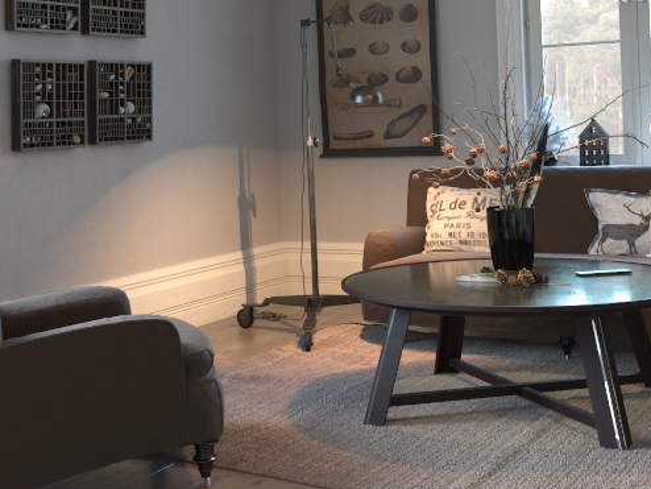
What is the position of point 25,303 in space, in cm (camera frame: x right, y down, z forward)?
(-104, 21, 401)

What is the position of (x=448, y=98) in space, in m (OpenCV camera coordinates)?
(0.70, -0.84, 6.76)

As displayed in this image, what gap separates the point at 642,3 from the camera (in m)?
6.26

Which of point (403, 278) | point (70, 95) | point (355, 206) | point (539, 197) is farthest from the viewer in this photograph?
point (355, 206)

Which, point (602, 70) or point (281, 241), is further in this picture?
point (281, 241)

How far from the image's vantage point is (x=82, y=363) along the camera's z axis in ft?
11.2

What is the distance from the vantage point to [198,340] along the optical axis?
3.68 metres

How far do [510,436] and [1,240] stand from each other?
236 cm

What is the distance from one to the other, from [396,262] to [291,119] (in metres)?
1.88

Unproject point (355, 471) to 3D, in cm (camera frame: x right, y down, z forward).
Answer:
(9, 71, 378)

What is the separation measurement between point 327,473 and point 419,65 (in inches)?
139

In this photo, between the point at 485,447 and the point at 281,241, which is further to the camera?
the point at 281,241

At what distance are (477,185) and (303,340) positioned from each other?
122cm

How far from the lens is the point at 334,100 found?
704cm

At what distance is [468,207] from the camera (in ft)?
19.4

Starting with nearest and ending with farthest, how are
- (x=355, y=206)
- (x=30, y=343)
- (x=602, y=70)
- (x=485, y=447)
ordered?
(x=30, y=343) < (x=485, y=447) < (x=602, y=70) < (x=355, y=206)

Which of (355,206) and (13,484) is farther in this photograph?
(355,206)

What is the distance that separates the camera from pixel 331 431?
423 centimetres

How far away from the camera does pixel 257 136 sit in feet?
23.2

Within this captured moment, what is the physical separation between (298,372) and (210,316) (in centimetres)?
158

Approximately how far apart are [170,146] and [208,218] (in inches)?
21.4

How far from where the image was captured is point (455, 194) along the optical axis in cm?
599

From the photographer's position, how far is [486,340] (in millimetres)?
5823
